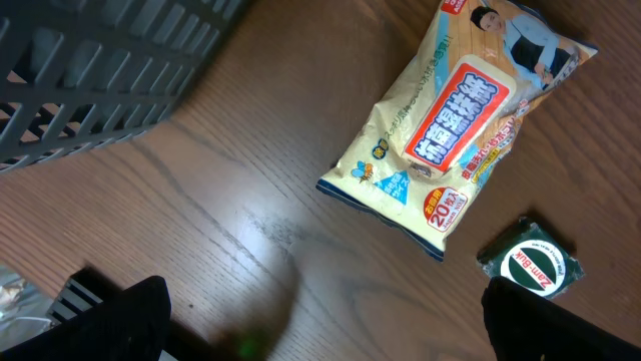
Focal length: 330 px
<question>Along the direction of approach, how far does the green pack lie ahead of the tips?</question>
<answer>16.2 cm</answer>
<question>which way to nudge the arm for the packet near column 411, row 173, left or right</question>
<answer>Right</answer>
<question>Distance from the jaw tips to the packet near column 411, row 173 along the approach axis?</question>
<answer>18.2 cm</answer>
